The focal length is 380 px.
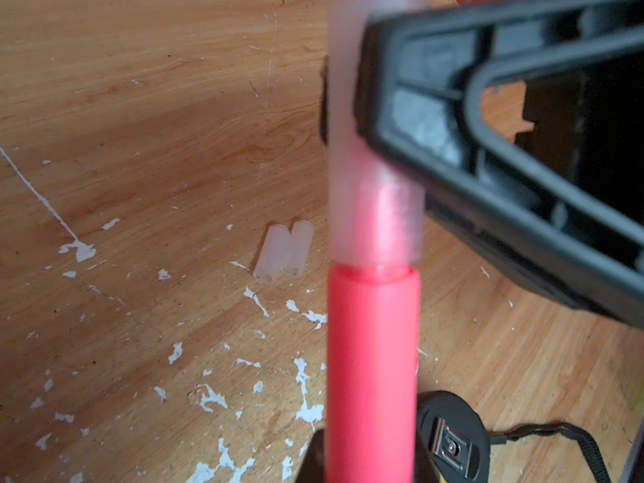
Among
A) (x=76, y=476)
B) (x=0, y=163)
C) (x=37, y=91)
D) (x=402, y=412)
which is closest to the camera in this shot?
(x=402, y=412)

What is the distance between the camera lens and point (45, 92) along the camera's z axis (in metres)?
0.265

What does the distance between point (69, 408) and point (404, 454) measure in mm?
198

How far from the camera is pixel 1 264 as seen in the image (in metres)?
0.217

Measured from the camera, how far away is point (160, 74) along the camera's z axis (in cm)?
30.1

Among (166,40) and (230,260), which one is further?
(166,40)

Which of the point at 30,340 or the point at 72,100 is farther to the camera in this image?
the point at 72,100

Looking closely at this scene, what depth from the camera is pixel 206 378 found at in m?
0.224

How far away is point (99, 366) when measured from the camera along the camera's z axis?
0.211 m

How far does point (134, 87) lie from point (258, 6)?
15.6 centimetres

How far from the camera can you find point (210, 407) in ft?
0.716

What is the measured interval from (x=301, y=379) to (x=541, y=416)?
194 millimetres

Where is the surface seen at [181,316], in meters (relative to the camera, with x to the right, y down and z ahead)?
(-0.081, 0.041, 0.233)

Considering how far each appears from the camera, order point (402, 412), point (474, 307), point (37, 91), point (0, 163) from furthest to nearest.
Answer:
point (474, 307) → point (37, 91) → point (0, 163) → point (402, 412)

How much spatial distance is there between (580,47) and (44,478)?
9.69 inches

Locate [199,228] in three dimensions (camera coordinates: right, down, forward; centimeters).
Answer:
(-7.9, -0.9, 25.9)

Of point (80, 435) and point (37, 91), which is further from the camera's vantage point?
point (37, 91)

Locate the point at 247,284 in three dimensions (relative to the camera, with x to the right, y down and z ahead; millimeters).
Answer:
(-47, 26, 254)

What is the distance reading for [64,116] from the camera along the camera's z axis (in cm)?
26.2

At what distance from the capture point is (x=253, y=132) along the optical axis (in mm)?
307

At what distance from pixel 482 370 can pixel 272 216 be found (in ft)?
0.634

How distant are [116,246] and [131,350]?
0.195 feet

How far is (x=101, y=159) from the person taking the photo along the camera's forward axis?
0.846ft
